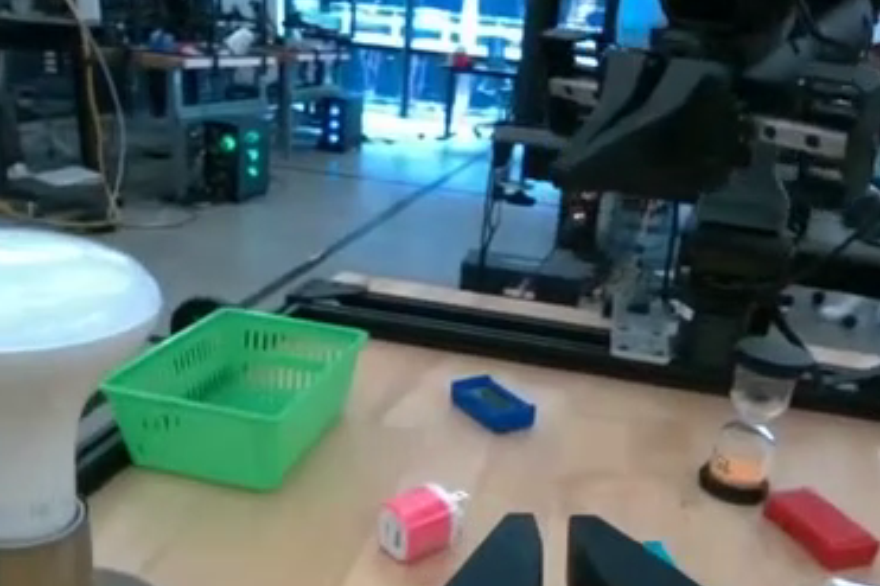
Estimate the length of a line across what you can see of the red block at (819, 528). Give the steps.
Actual size ~ 6.2 cm
Edge pixels: (777, 494), (864, 564)
Size in pixels = sqrt((864 - 777)**2 + (564 - 494)**2) = 112 px
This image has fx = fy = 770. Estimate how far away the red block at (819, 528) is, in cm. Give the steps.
Distance from the camera = focal length * actual size / size in pixels = 770 * 6.2 / 112 = 42.6 cm
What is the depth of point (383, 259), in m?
3.43
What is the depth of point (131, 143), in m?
3.79
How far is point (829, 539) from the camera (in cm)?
43.3
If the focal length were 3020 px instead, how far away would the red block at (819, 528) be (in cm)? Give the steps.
Distance from the camera = focal length * actual size / size in pixels = 3020 * 6.2 / 112 = 167.2 cm
